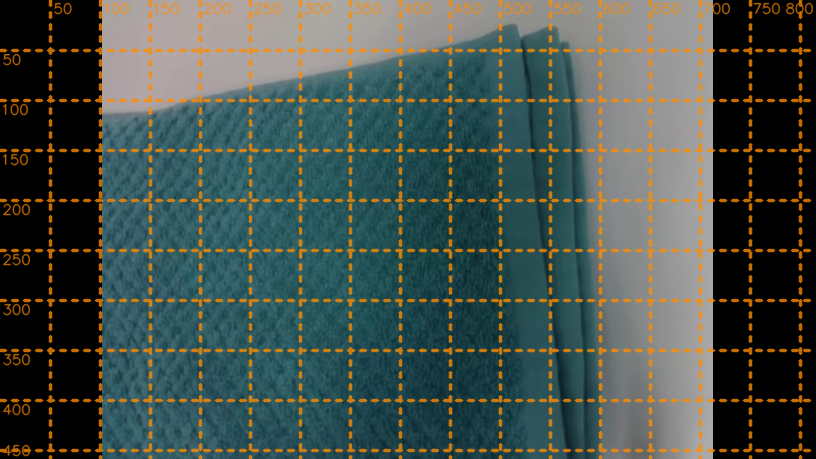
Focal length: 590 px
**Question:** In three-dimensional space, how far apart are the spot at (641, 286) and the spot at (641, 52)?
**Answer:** ~9.0 cm.

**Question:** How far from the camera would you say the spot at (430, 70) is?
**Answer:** ~23.6 cm.

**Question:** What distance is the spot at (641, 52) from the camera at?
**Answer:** ~23.0 cm.

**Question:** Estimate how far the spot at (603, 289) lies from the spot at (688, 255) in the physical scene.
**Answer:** ~3.3 cm.

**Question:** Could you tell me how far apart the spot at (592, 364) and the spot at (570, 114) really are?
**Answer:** ~9.5 cm.

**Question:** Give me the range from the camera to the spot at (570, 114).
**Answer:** ~23.0 cm.

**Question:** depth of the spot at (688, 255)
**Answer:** ~22.1 cm.

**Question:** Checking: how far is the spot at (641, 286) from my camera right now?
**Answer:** ~22.0 cm.

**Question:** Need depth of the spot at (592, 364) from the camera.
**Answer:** ~21.9 cm.

